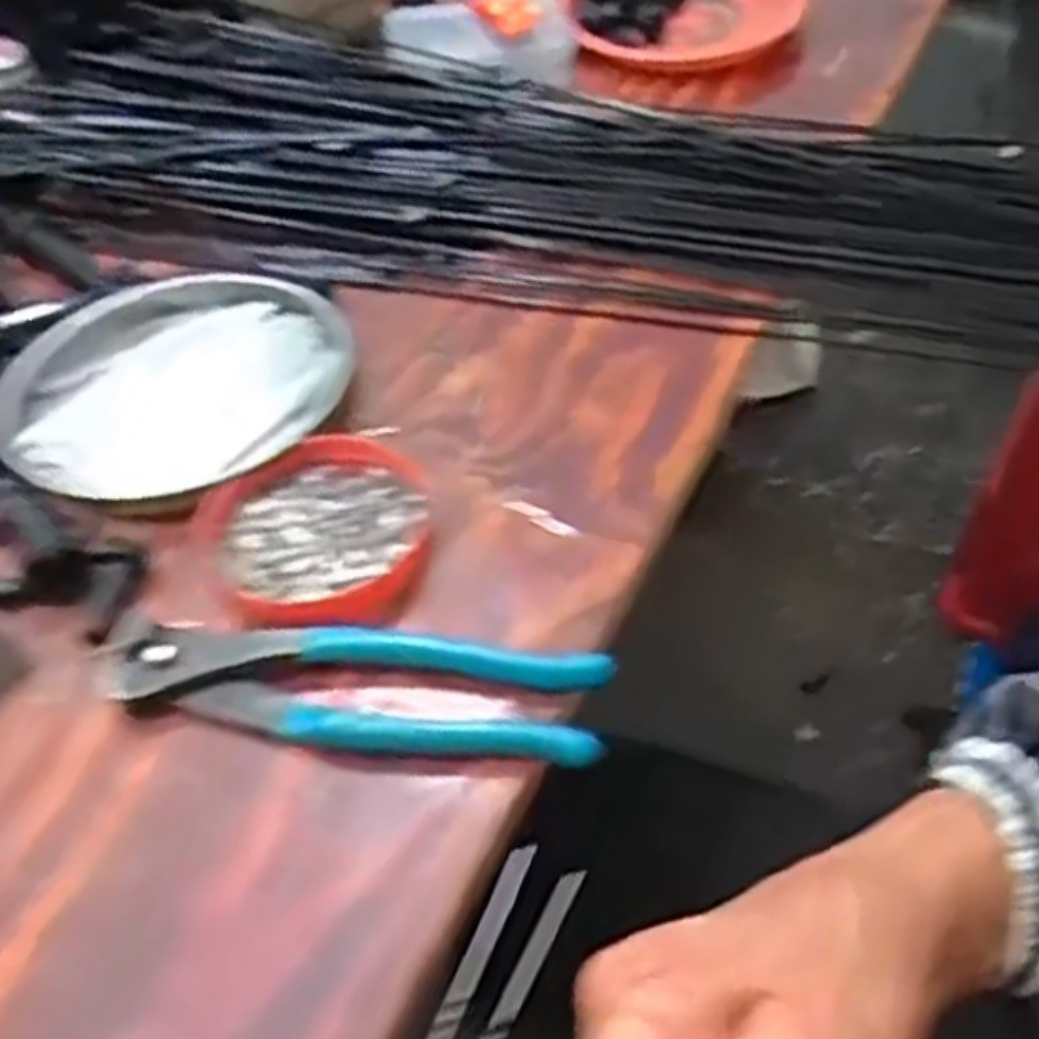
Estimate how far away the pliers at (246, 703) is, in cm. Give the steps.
Edge pixels: (108, 690), (599, 741)
Physical size parallel to the image plane ≈ 16.3 cm
Size in the image = √((599 − 108)² + (741 − 690)²) = 494 px
Focal length ≈ 1140 px
Distance from the camera = focal length × physical size ÷ size in the image = 1140 × 16.3 ÷ 494 = 37.6 cm
